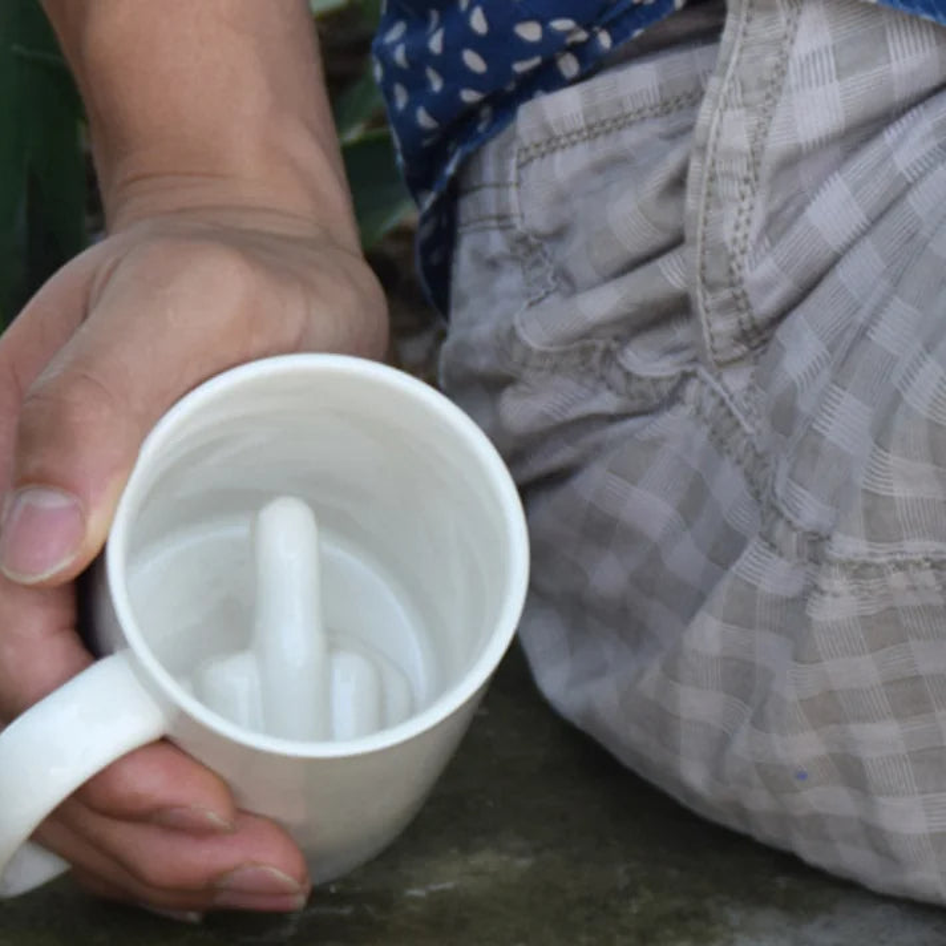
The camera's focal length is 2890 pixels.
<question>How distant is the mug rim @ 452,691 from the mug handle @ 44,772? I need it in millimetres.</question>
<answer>77mm or so.</answer>
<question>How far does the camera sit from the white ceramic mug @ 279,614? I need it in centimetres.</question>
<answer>The depth is 56.9cm.</answer>
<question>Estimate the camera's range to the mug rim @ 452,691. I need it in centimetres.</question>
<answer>Estimated at 53.7cm.</answer>
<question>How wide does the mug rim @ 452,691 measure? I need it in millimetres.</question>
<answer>79mm or so.</answer>
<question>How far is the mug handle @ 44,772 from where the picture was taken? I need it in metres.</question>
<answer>Roughly 0.529m from the viewpoint.</answer>
